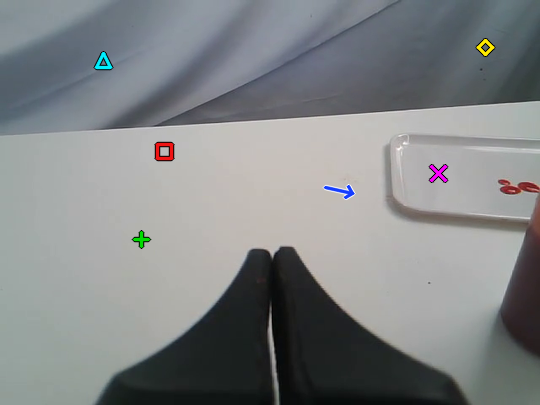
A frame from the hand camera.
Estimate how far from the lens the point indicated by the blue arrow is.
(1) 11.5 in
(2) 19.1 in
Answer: (2) 19.1 in
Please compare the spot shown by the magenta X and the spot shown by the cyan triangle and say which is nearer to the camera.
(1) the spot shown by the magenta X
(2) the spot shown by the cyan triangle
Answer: (1) the spot shown by the magenta X
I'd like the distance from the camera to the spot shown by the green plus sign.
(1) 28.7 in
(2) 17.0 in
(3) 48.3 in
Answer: (2) 17.0 in
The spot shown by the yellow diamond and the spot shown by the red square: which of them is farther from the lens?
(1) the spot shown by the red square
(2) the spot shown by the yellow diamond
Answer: (2) the spot shown by the yellow diamond
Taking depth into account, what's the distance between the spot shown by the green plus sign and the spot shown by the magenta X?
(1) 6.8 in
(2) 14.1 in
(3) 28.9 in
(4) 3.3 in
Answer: (2) 14.1 in
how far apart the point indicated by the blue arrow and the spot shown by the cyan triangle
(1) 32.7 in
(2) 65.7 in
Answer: (1) 32.7 in
